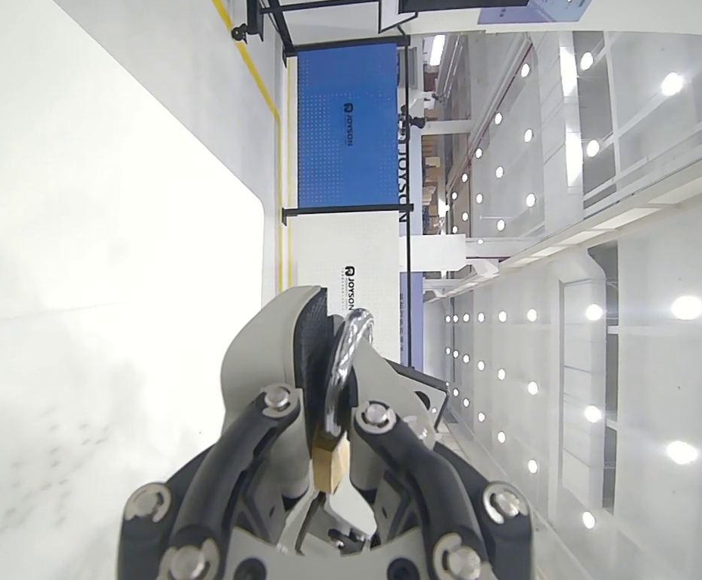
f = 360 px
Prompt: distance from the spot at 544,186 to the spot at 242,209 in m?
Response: 6.79 meters.

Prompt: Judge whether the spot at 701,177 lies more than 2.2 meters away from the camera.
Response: Yes.

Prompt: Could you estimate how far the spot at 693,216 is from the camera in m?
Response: 4.41 meters.

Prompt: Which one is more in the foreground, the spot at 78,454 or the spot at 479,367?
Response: The spot at 78,454.

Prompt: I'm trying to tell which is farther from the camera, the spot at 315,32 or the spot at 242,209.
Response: The spot at 315,32.

